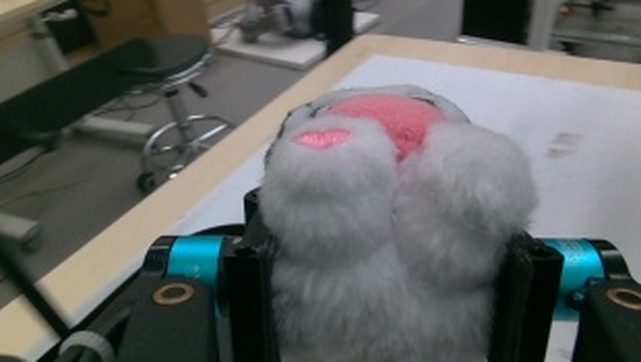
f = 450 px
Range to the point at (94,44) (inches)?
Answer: 94.8 inches
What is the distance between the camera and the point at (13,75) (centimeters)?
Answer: 165.9 centimeters
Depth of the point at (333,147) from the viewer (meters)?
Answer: 0.083 meters
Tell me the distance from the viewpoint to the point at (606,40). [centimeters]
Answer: 196.6 centimeters
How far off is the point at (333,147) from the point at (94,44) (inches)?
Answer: 106.7 inches
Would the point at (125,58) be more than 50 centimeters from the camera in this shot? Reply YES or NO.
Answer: NO
